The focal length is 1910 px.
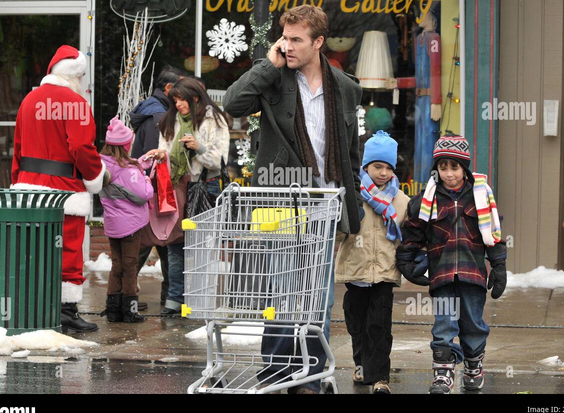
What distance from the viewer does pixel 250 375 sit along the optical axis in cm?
1299

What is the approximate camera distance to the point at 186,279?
1004cm

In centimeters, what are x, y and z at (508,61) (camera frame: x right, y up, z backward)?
(259, 167, -2185)

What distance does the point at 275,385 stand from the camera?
10.1 metres

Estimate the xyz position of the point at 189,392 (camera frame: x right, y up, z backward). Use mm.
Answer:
(-486, -974, -9965)

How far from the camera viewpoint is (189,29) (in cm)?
2389

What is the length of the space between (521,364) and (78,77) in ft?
15.3

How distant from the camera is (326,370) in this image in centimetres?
1274

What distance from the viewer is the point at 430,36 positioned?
22.8 meters

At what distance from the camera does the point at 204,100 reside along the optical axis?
18.2m

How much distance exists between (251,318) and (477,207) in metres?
2.25

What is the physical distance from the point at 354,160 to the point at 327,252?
4.66 feet

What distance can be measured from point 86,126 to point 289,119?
4.28m

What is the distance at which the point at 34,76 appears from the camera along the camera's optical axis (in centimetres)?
2489

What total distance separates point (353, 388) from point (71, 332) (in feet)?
13.7

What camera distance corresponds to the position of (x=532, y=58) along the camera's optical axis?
21.8 m

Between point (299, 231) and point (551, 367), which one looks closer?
point (299, 231)

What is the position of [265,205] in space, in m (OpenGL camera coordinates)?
(-0.09, 0.00, -10.59)

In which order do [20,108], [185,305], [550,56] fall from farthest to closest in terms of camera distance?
[550,56]
[20,108]
[185,305]

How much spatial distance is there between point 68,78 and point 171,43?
27.3 feet

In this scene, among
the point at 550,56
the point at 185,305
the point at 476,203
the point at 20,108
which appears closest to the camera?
the point at 185,305

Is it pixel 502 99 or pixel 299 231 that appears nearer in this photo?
pixel 299 231
